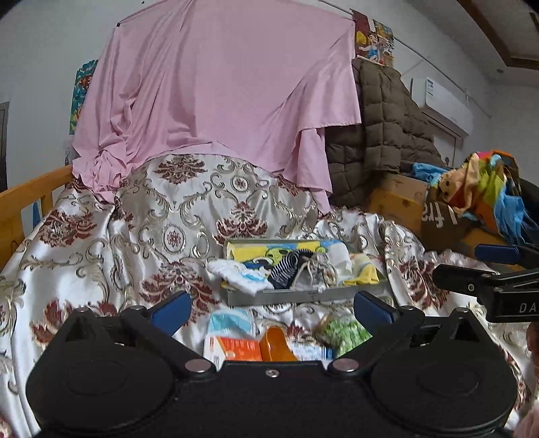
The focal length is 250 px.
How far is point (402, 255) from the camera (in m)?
0.62
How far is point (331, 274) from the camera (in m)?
0.50
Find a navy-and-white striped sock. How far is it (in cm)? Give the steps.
Position in the image: (286, 266)
Edge pixels: (279, 260), (297, 273)
Size in the image = sqrt((297 - 279)^2 + (273 - 260)^2) = 22 px
Physical size: about 4.9 cm
Depth = focal length * physical size / size in the image = 250 * 4.9 / 22 = 55.7 cm
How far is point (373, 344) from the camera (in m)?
0.07
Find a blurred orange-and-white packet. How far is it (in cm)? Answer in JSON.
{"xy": [236, 349], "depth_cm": 30.7}
